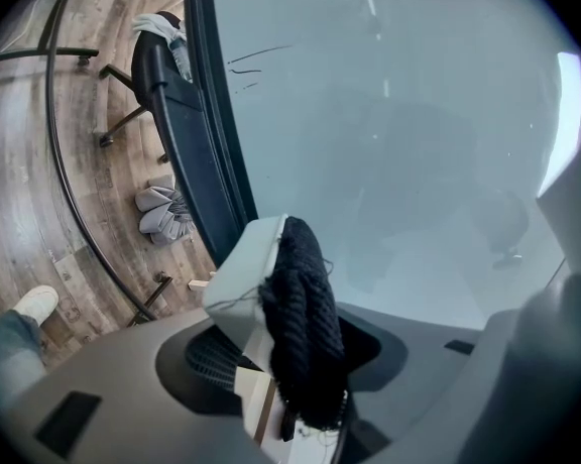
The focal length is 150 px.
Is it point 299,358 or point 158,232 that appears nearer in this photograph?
point 299,358

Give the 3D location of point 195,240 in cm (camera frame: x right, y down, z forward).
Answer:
(-69.5, 6.6, 99.5)

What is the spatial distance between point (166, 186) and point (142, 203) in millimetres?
151

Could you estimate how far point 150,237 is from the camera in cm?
64.3

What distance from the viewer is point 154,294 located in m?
0.577

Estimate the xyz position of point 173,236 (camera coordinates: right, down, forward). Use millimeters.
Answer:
(-589, 26, 651)

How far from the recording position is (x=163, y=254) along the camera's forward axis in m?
0.721

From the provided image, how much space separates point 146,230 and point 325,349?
908 millimetres

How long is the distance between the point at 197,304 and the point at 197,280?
209mm

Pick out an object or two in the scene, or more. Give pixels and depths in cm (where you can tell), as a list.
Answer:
- white plastic eraser [297,316]: 6.5 cm
- wood-plank floor [16,195]
- large glossy pale-grey whiteboard [399,124]
- white shoe [33,303]
- dark wheeled chair [145,66]

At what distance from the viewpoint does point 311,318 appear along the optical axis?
0.068 m

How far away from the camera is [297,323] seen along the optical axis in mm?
65

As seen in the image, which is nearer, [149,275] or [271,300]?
[271,300]

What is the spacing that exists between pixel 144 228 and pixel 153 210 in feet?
0.343

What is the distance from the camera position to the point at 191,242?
953mm

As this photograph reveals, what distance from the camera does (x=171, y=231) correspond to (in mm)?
642

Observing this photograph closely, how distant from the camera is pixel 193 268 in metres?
0.952
